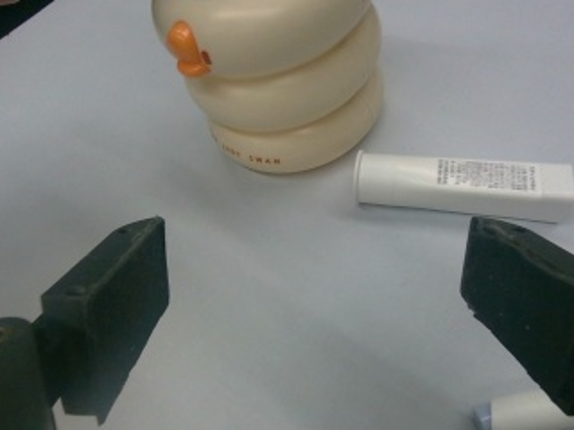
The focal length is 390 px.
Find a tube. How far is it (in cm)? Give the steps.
Location: (463, 185)
Edge pixels: (463, 212), (466, 160)
Size in the image = √((466 − 463)² + (212 − 160)²) = 52 px
Real size ≈ 2.3 cm
Distance = focal length × real size / size in the image = 390 × 2.3 / 52 = 17.2 cm
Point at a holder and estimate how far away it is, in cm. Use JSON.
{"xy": [286, 81], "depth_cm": 16.5}
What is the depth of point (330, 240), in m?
0.191
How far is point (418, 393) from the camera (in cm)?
14.5
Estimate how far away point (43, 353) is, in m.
0.064
